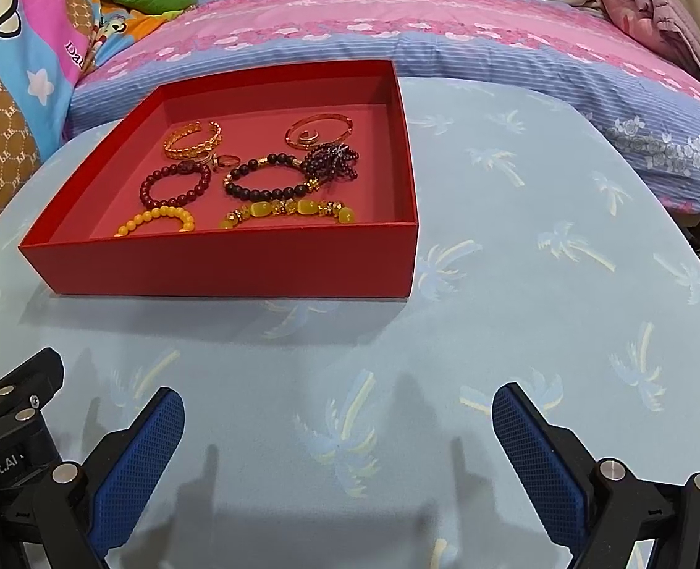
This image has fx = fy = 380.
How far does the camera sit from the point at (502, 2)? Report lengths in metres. Around 0.705 m.
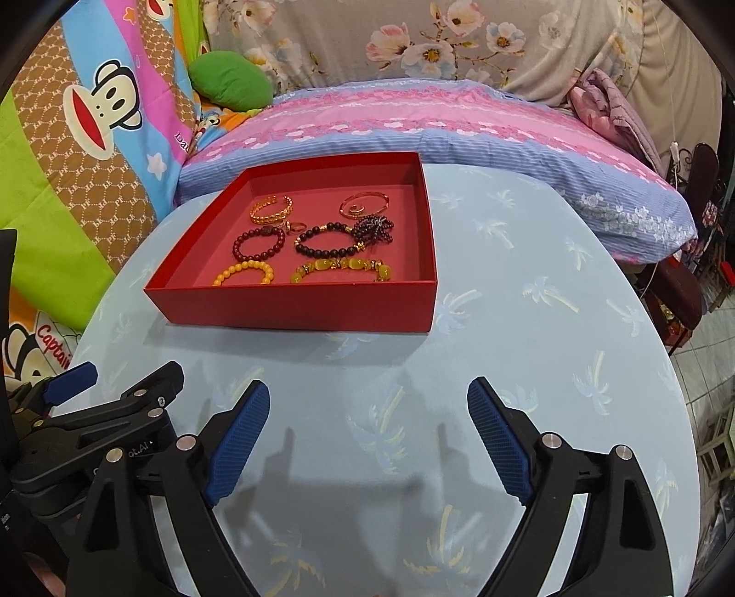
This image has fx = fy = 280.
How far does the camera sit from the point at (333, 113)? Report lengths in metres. Around 0.585 m.
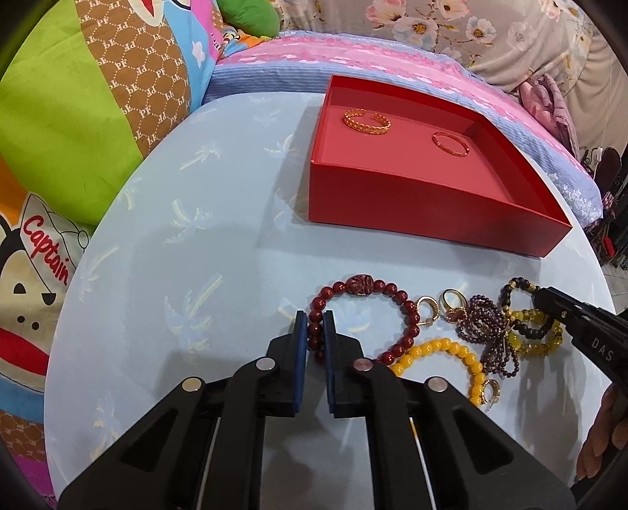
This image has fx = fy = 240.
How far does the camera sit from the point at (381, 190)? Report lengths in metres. Around 0.135 m.
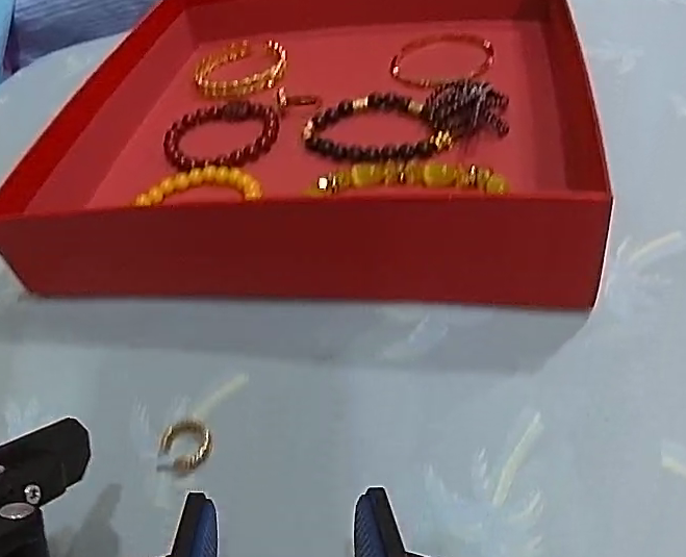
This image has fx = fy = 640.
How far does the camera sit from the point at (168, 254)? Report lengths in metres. Around 0.233 m.
